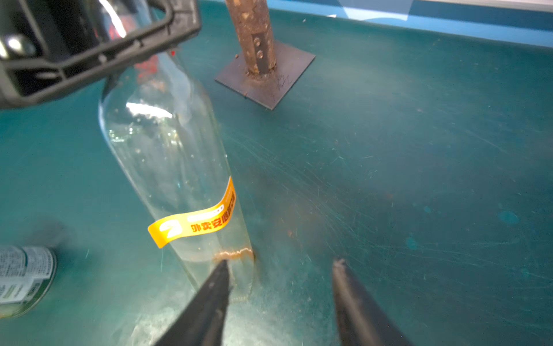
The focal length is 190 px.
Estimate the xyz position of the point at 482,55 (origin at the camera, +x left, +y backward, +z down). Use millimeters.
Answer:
(-371, -347, -180)

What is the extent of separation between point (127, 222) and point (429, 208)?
0.412 m

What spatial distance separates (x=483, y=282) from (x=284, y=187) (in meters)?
0.240

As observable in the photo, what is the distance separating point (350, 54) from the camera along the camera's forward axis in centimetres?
38.2

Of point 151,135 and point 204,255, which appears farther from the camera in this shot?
point 204,255

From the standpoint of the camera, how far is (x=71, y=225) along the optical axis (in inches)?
11.30

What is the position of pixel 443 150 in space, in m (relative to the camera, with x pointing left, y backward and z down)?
(-0.240, -0.277, -0.016)

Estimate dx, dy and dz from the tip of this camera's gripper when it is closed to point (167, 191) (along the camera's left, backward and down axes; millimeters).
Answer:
(73, -33, -33)

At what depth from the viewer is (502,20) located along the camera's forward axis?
1.071 ft

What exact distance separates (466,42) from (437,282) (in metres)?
0.410

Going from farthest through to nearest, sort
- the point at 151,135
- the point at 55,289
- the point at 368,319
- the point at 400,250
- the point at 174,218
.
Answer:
the point at 55,289
the point at 400,250
the point at 174,218
the point at 151,135
the point at 368,319

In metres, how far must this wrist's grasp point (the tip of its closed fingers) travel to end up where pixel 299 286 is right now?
0.156

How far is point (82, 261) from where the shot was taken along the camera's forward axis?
10.35 inches

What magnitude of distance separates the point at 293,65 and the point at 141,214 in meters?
0.354

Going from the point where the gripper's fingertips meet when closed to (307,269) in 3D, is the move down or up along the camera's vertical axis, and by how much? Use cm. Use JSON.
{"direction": "down", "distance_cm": 6.7}

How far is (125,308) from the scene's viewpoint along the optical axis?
9.21 inches

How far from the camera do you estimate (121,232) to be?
0.902 feet

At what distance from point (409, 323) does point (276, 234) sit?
0.161m

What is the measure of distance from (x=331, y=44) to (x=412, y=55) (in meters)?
0.151

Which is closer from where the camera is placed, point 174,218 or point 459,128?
point 174,218

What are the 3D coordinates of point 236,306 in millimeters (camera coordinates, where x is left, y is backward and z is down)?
(46, -223, 154)

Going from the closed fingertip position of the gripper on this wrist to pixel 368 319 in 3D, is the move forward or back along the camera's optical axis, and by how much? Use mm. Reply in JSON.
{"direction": "back", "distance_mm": 34}

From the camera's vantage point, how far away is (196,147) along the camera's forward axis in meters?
0.125

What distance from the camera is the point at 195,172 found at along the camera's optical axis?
5.07 inches

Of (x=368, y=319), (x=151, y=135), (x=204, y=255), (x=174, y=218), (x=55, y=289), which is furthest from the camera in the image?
(x=55, y=289)

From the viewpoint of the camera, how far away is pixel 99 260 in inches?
10.30
